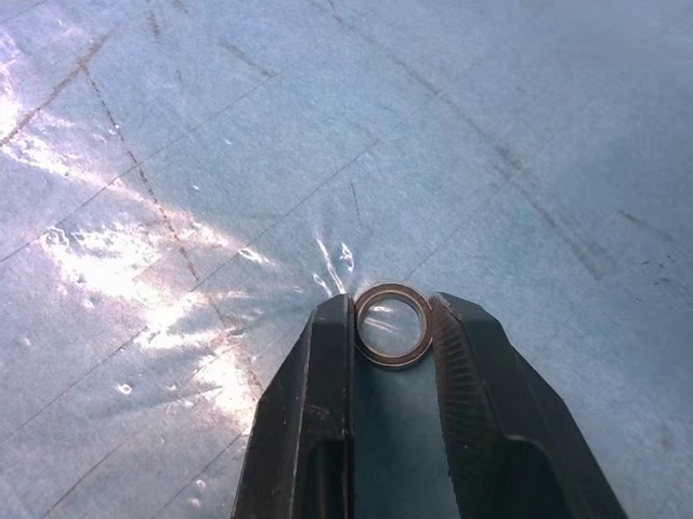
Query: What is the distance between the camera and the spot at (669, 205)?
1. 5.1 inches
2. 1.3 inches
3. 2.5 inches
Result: 1
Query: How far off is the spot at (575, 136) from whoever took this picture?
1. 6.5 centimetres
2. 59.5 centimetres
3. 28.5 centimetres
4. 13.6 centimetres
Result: 4
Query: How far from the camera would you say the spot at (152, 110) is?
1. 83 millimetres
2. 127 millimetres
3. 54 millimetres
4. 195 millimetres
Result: 2
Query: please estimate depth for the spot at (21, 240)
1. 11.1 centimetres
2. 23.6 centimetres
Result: 1
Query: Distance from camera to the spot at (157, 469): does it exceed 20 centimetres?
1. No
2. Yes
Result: 1
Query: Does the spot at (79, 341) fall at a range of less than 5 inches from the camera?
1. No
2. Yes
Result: 2
